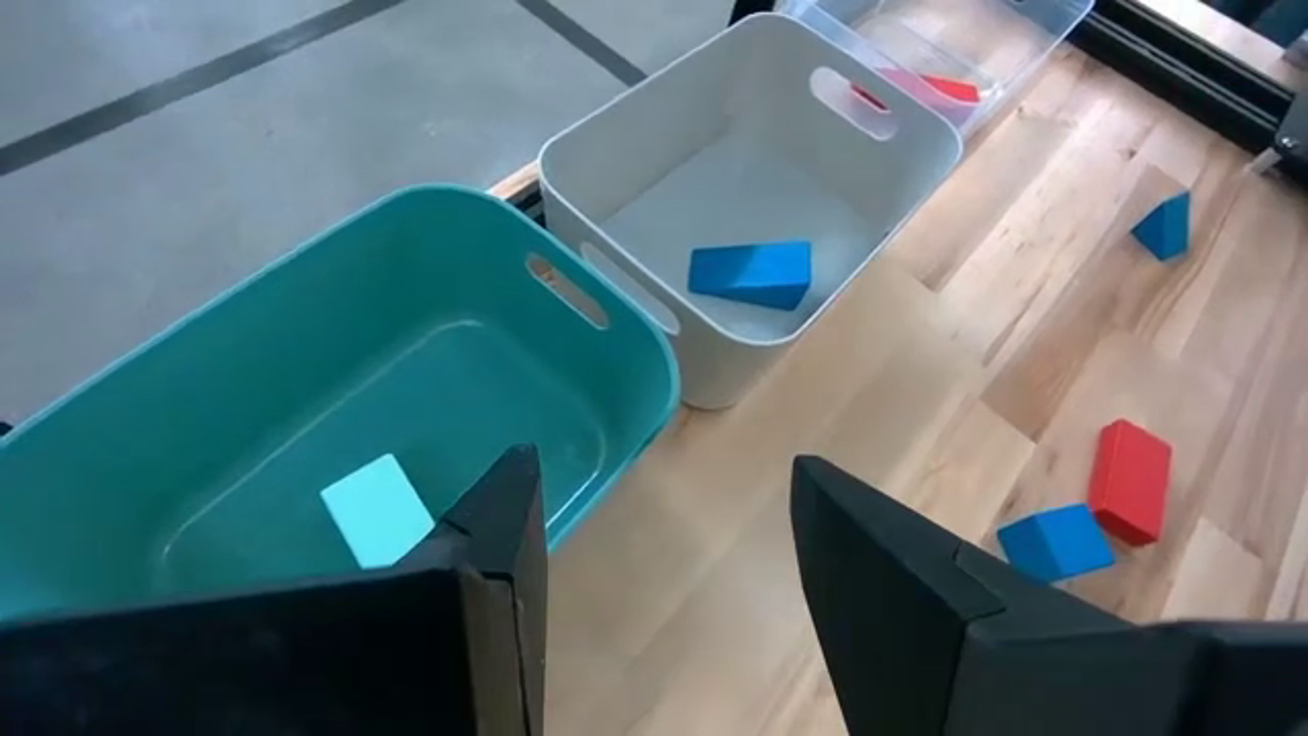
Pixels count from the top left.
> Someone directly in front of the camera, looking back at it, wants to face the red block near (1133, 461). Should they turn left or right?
left
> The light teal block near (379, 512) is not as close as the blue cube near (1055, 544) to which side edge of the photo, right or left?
right
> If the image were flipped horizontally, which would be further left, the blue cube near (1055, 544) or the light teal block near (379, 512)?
the blue cube
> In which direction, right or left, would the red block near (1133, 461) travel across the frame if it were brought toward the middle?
left
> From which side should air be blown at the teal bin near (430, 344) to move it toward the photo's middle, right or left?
left
